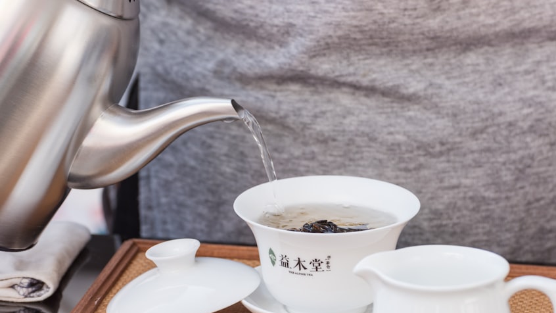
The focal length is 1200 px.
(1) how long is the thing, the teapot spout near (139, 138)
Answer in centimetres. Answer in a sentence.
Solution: The object referred to as the teapot spout near (139, 138) is roughly 10.5 cm long.
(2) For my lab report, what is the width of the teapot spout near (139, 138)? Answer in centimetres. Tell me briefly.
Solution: The teapot spout near (139, 138) is roughly 3.7 cm across.
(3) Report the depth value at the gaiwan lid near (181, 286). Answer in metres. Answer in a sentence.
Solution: Measured from the camera, the gaiwan lid near (181, 286) is 0.702 m away.
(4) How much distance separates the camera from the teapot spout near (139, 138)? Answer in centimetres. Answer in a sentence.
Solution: The z-distance from the camera to the teapot spout near (139, 138) is 70.7 cm.
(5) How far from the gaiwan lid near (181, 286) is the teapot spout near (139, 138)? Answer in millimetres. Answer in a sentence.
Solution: A string stretched from the teapot spout near (139, 138) to the gaiwan lid near (181, 286) would measure 91 mm.
